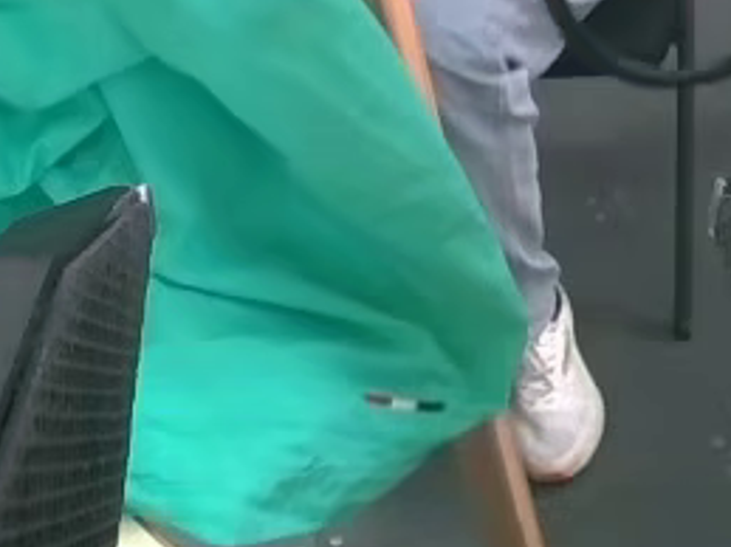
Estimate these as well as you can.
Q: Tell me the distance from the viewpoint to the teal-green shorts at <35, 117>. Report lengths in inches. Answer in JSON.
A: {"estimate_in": 14.3}
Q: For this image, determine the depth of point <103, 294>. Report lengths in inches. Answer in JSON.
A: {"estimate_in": 3.4}
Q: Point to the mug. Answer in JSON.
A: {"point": null}
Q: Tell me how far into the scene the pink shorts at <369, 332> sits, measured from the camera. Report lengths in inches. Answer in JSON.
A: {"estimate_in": null}
